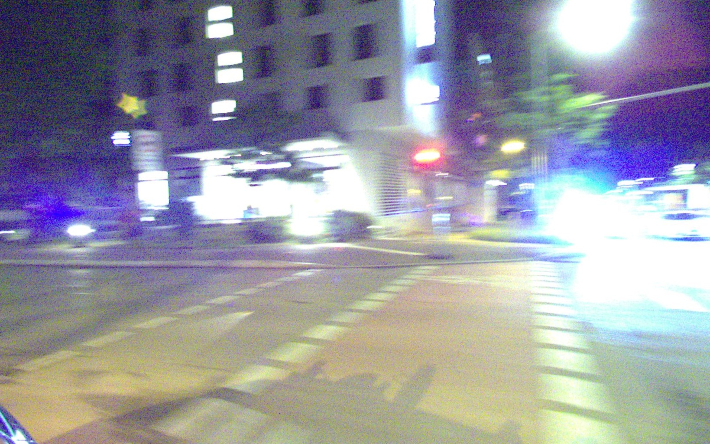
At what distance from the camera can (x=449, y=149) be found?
33.4 meters

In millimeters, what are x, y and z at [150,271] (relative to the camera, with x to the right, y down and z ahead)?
(-4999, 1180, 10522)

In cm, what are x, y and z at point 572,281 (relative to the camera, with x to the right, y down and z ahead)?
(405, 107, 814)

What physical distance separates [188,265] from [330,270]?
148 inches

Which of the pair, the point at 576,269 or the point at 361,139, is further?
the point at 361,139

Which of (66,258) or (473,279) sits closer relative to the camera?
(473,279)

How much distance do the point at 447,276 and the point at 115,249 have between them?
11311 millimetres

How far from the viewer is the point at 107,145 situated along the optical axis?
51.4 ft

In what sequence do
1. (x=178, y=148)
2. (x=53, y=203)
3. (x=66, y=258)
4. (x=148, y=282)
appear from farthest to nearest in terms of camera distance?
(x=178, y=148)
(x=53, y=203)
(x=66, y=258)
(x=148, y=282)

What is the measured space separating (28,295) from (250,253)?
541cm

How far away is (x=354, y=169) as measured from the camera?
23459mm

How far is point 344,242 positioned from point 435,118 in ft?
56.8

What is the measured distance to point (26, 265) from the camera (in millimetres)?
12163

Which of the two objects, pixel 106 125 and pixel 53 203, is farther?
pixel 53 203

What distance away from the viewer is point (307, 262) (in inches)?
432

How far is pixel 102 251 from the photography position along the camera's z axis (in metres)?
14.0

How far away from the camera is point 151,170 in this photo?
45.5 ft

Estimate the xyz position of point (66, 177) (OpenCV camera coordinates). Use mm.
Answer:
(-12300, -1820, 18162)

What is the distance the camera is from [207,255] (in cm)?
1228

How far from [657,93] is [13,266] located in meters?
21.6

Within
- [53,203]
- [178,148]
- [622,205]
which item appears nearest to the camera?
[53,203]

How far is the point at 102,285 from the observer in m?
8.73

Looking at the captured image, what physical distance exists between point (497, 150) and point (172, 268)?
21.5 m
